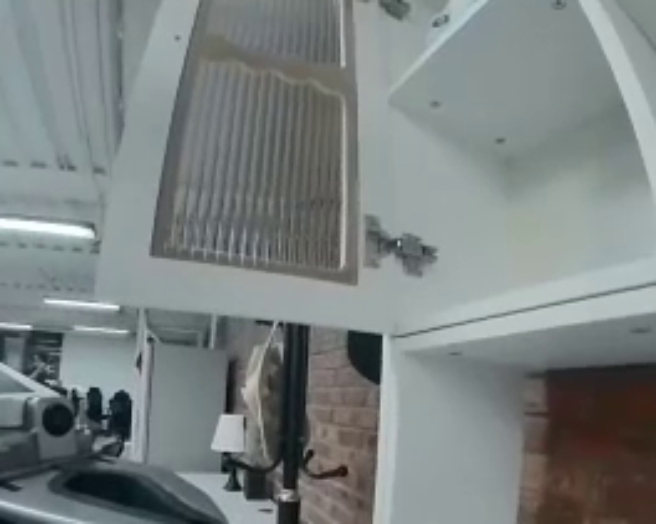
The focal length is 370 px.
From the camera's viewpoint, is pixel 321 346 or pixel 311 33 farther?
pixel 321 346

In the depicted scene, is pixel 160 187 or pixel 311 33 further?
pixel 311 33

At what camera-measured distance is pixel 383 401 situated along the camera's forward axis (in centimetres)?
39.1

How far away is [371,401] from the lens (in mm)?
949

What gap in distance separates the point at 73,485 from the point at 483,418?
0.44 meters

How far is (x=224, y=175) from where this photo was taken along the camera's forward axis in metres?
0.39

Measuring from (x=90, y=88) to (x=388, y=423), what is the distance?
2.63 metres

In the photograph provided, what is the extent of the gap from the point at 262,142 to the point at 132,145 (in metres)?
0.14

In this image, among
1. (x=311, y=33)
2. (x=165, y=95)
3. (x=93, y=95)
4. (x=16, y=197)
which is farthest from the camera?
(x=16, y=197)

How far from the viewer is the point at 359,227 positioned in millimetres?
431

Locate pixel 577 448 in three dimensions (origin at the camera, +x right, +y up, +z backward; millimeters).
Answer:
(364, -236, -444)

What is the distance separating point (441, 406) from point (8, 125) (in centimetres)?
323.7

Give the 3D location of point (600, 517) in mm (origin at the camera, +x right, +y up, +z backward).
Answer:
(384, -307, -375)

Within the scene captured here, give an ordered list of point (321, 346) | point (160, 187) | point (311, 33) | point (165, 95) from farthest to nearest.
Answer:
point (321, 346)
point (311, 33)
point (165, 95)
point (160, 187)

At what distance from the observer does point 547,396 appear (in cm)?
51.1

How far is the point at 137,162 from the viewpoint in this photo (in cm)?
35.3

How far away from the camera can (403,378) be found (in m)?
0.39

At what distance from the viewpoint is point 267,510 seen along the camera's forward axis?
115.7 centimetres

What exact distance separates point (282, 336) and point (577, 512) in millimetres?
628

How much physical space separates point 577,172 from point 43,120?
3.04 meters

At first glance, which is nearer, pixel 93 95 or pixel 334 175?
pixel 334 175

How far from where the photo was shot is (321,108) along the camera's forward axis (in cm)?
47.3

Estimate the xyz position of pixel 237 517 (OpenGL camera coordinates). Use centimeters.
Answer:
(-30.0, -86.4, -104.8)
